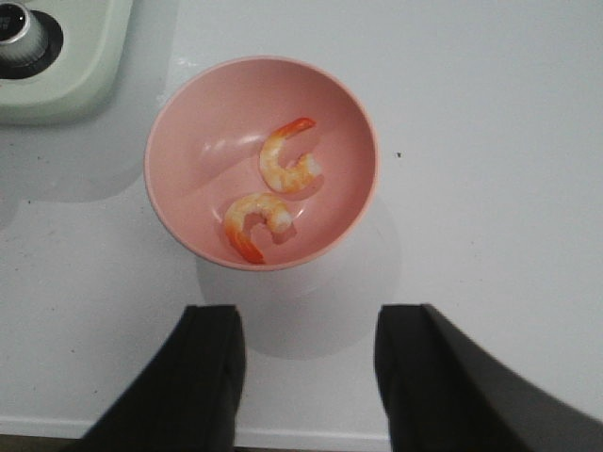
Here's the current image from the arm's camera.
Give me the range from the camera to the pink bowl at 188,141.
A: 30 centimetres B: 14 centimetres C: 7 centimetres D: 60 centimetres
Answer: A: 30 centimetres
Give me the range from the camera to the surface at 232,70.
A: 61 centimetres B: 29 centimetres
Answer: B: 29 centimetres
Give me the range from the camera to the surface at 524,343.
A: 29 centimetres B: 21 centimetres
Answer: A: 29 centimetres
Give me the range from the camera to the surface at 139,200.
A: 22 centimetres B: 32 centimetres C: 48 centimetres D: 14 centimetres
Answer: B: 32 centimetres
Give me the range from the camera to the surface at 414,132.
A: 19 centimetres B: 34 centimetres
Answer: B: 34 centimetres
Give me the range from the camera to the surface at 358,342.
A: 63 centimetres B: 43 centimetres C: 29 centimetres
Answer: C: 29 centimetres
